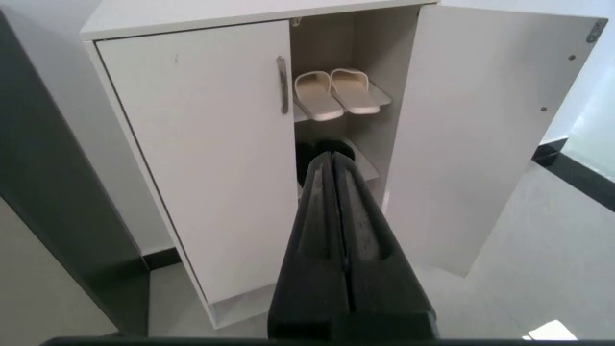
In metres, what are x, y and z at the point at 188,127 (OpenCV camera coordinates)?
(-0.175, -0.074, 0.463)

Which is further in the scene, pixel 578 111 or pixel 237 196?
pixel 578 111

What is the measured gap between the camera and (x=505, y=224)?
1055 mm

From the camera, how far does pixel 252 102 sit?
47.3 cm

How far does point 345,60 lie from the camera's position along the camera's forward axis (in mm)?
753

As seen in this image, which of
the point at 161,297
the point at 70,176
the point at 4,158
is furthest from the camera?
the point at 161,297

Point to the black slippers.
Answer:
(334,147)

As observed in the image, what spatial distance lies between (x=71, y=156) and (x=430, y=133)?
0.715m

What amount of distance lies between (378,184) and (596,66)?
1.255 meters

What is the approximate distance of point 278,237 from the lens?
0.676 m

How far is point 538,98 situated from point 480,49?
0.125 meters

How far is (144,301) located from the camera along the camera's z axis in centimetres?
83.4

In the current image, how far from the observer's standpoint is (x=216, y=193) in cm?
55.1

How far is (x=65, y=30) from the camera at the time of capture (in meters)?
0.542

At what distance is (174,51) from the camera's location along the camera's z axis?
1.296ft

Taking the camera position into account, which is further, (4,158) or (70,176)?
(70,176)

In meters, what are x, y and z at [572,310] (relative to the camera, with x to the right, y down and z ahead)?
(0.723, 0.364, 0.846)

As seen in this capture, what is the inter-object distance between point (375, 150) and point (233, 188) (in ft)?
1.149
